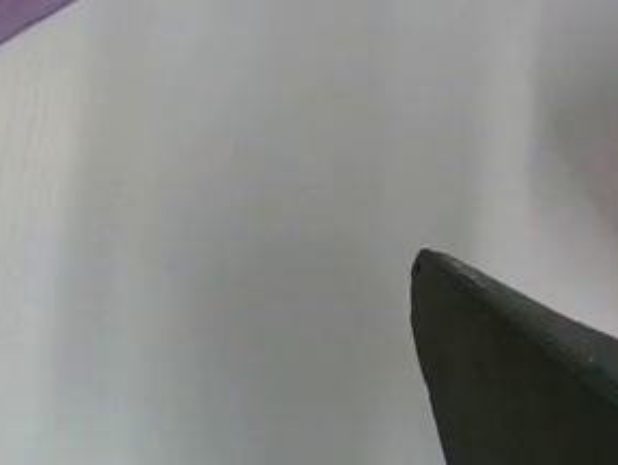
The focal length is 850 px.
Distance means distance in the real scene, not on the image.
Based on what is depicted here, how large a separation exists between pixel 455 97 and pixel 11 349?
202 mm

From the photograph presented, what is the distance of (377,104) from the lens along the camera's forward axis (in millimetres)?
323

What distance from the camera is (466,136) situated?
0.314 metres

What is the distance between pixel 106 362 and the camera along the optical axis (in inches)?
12.96

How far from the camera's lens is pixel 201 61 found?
0.340 metres

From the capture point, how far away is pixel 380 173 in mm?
319

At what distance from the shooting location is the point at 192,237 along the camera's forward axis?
1.081 feet

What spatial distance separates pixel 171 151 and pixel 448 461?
22.3 centimetres

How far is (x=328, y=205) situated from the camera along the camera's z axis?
1.052ft

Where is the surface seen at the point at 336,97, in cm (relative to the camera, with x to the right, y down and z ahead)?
(1.0, -5.2, 32.6)

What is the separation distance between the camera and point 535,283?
0.993 ft

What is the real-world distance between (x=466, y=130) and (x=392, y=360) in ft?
0.284

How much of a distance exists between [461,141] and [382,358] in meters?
0.083

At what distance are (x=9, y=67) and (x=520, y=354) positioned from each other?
0.308 meters

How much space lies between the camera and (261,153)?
0.329 meters

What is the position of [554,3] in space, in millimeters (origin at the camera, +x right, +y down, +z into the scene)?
(87, -83, 315)

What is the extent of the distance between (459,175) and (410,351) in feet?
0.214

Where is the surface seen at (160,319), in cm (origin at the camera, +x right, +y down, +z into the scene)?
(-5.8, 3.4, 32.7)
